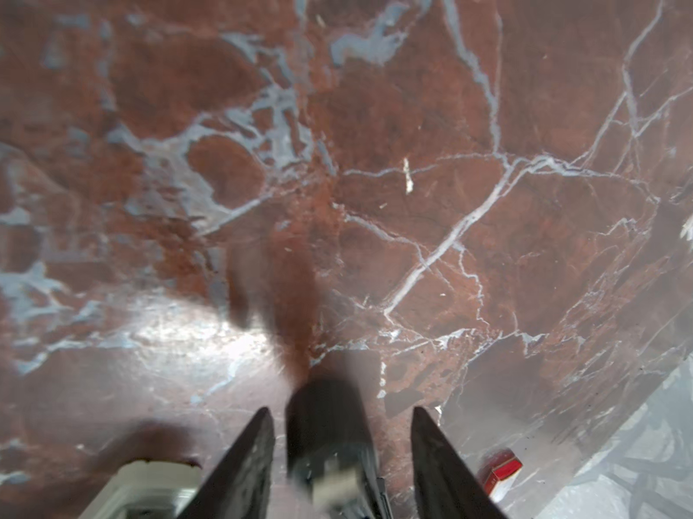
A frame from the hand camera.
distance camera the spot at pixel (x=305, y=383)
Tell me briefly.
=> 13.1 cm, roughly.
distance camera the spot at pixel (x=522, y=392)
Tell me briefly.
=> 25.4 cm, roughly.
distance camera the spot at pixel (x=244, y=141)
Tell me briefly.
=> 7.7 cm, roughly.
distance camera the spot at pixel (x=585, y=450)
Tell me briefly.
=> 52.0 cm, roughly.
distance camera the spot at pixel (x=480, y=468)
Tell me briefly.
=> 30.4 cm, roughly.
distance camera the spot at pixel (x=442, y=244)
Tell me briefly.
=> 12.6 cm, roughly.
